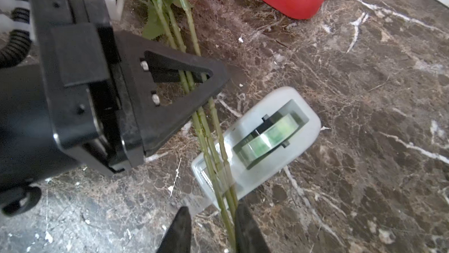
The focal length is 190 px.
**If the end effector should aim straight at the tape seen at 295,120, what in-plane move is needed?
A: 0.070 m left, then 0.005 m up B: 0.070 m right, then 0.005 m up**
B

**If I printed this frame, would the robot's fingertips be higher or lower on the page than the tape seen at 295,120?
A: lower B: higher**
A

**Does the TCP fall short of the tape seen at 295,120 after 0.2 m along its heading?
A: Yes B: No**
B

